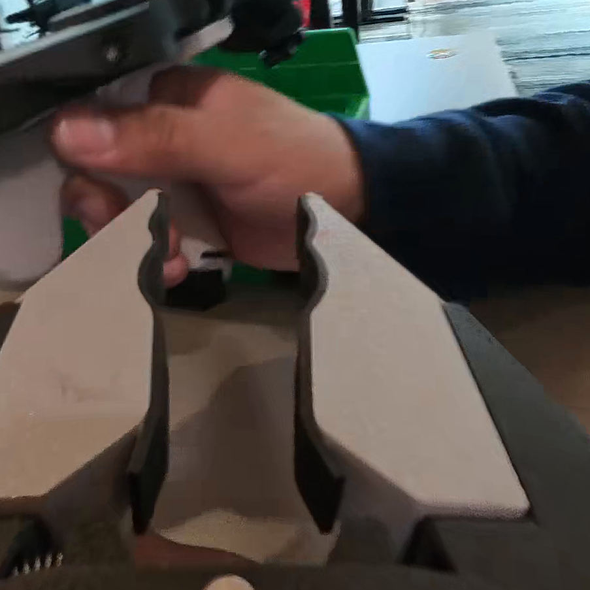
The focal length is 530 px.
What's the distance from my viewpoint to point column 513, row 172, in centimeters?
Point column 513, row 172 sits about 24.7 cm away.
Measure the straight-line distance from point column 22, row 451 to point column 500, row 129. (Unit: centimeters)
Somewhere around 24.5 cm.
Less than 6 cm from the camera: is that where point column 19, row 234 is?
Nope.
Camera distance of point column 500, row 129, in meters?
That's 0.250 m.
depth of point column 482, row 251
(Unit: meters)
About 0.250 m from the camera.
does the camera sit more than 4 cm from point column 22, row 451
Yep.
